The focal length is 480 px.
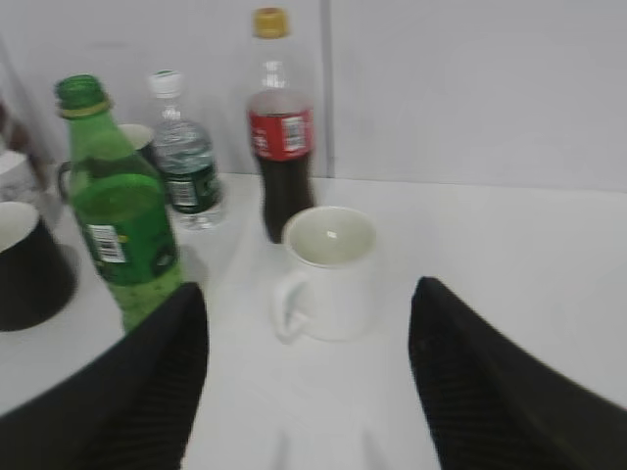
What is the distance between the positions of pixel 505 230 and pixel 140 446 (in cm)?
46.7

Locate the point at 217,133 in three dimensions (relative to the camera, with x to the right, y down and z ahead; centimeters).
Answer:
(-12.2, -10.4, 60.1)

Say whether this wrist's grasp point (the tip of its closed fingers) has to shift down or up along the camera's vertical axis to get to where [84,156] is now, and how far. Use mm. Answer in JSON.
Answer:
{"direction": "up", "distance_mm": 64}

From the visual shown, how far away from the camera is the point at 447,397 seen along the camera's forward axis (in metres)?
0.095

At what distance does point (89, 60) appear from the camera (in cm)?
57.0

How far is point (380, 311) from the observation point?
41.4 centimetres

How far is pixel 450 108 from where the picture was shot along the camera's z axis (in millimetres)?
516

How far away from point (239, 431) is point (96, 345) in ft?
0.499

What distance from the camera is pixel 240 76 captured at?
0.547 meters

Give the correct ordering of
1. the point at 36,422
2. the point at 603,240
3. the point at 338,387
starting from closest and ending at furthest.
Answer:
the point at 36,422 < the point at 338,387 < the point at 603,240

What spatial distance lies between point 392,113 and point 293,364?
11.67 inches

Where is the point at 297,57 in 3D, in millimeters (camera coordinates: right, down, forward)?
(-20, -170, 513)

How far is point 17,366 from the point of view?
0.390 meters

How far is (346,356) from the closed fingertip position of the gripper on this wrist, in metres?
0.274

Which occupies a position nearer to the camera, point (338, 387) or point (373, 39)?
point (338, 387)

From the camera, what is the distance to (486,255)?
46.3 cm

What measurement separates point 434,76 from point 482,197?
143mm

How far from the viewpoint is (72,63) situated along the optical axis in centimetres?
57.8

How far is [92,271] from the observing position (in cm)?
47.7

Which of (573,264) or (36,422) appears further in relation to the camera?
(573,264)

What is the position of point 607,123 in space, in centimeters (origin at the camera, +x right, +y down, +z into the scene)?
(29.9, -9.5, 49.5)

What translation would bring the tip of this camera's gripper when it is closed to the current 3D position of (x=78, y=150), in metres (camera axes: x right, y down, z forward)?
(-0.150, -0.068, 0.188)

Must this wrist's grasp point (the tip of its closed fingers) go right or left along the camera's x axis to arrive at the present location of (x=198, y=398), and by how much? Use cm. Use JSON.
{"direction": "left", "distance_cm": 2.6}

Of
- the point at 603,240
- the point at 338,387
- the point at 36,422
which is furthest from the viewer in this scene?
the point at 603,240

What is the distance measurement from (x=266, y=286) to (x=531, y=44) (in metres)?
0.340

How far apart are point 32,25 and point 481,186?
54.7 cm
